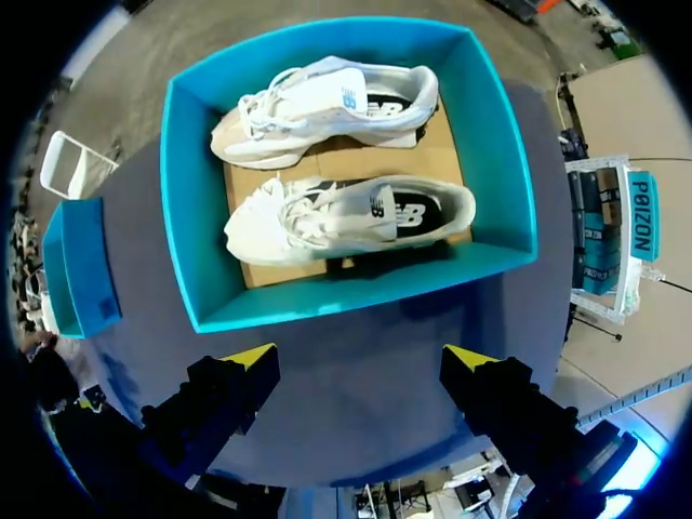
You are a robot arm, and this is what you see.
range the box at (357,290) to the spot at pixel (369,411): 30.8 centimeters.
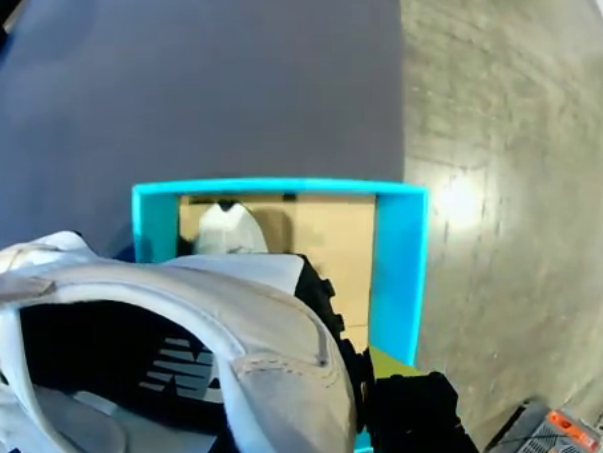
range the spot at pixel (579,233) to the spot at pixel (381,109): 247.5 centimeters.
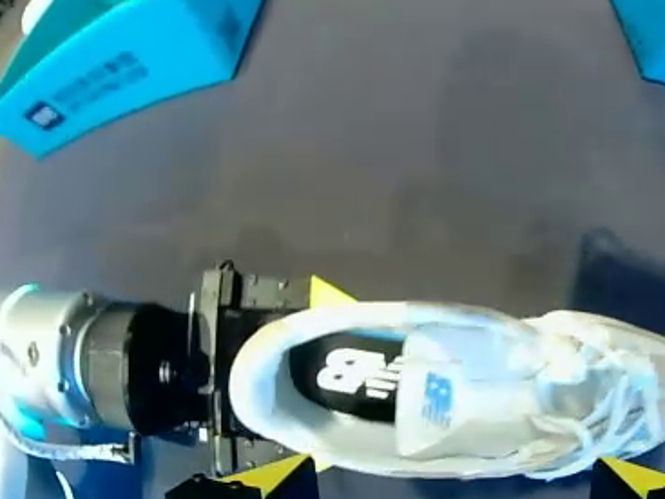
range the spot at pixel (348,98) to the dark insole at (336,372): 22.6 centimeters.
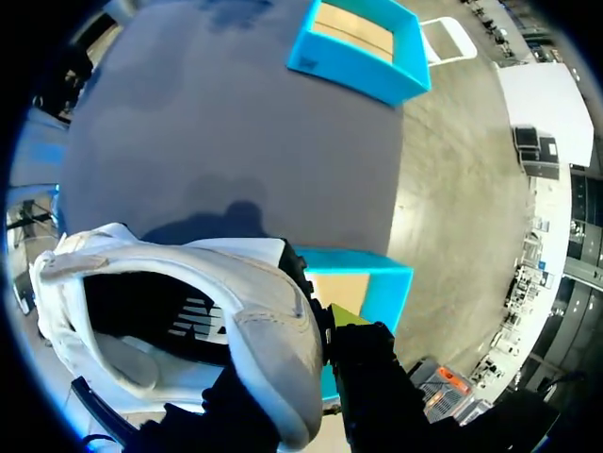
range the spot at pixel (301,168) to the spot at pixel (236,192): 13.9 centimeters.
